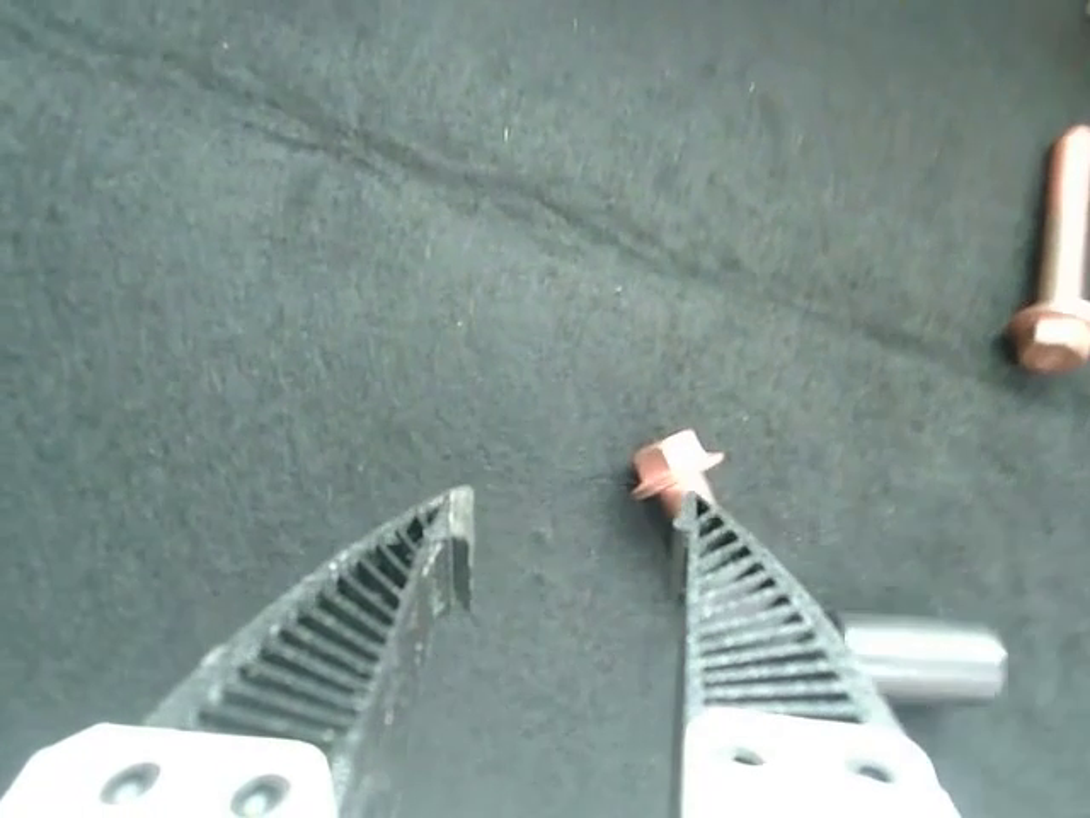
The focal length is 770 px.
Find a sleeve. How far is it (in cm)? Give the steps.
Location: (922, 656)
Endpoints: (921, 702), (925, 618)
Apparent size = √((925 − 921)² + (702 − 618)²) = 84 px
Physical size ≈ 1.7 cm
Depth = focal length × physical size ÷ apparent size = 770 × 1.7 ÷ 84 = 15.6 cm
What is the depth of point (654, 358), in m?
0.18
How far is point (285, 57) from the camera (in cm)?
19.6
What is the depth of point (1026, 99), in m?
0.23
